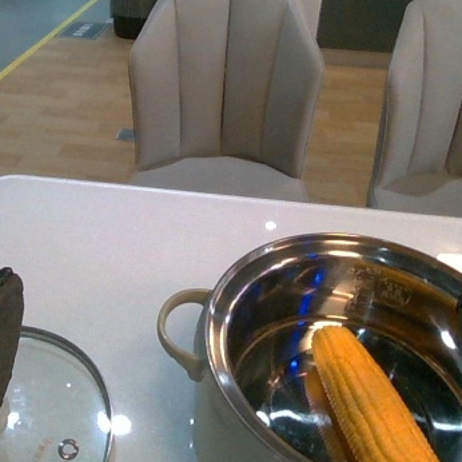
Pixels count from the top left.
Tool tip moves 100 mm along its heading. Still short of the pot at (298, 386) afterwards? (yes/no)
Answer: Yes
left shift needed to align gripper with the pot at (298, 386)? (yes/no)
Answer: No
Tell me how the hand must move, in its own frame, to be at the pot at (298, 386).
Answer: 84 mm to the right; 310 mm down; 228 mm forward
